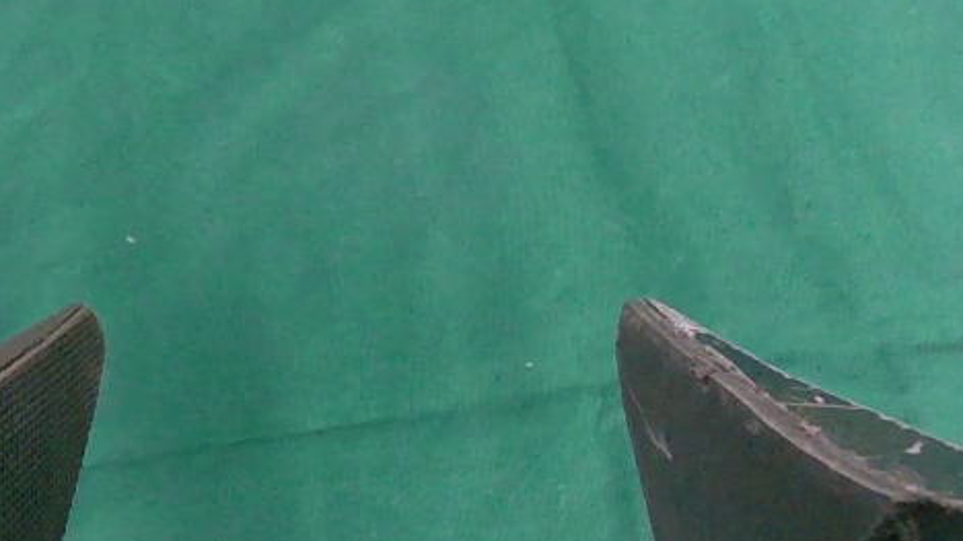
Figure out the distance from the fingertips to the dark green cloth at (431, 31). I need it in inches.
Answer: 8.3 in
